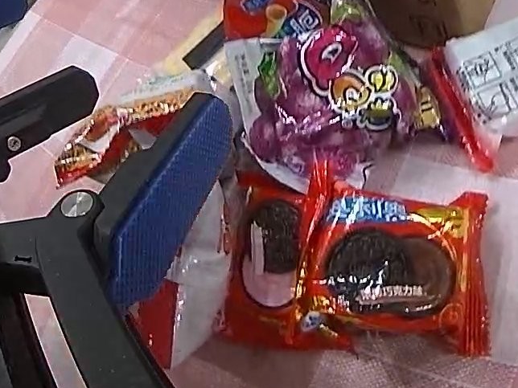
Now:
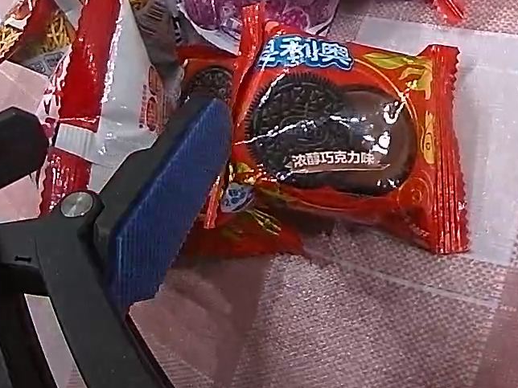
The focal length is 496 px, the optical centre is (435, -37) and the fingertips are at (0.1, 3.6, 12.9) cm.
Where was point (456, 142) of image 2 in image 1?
[482, 269]
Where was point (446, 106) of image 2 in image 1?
[476, 242]
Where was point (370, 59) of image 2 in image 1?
[422, 213]
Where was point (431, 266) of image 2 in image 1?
[457, 364]
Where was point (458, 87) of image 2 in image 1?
[485, 225]
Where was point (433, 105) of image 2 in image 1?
[468, 246]
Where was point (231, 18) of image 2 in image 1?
[292, 156]
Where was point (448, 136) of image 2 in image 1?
[476, 267]
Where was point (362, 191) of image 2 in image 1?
[412, 315]
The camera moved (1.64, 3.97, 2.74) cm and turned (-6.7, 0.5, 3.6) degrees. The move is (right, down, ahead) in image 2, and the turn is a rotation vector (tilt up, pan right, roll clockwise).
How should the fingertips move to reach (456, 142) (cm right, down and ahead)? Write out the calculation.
Match in image 1: (482, 269)
Lens distortion: too large to triangulate
Depth by eye ≈ 14.2 cm
Right of the camera ≈ 0.7 cm
Down from the camera ≈ 5.4 cm
Offset = (right, down, depth) - fingertips = (0.7, 5.4, 14.2) - (0.1, 3.6, 12.9) = (0.6, 1.8, 1.3) cm
Between the fingers? no
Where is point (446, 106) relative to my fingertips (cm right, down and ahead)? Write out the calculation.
Match in image 1: (476, 242)
Lens distortion: too large to triangulate
Depth by eye ≈ 14.0 cm
Right of the camera ≈ 0.3 cm
Down from the camera ≈ 4.2 cm
Offset = (right, down, depth) - fingertips = (0.3, 4.2, 14.0) - (0.1, 3.6, 12.9) = (0.2, 0.6, 1.1) cm
Between the fingers? maybe
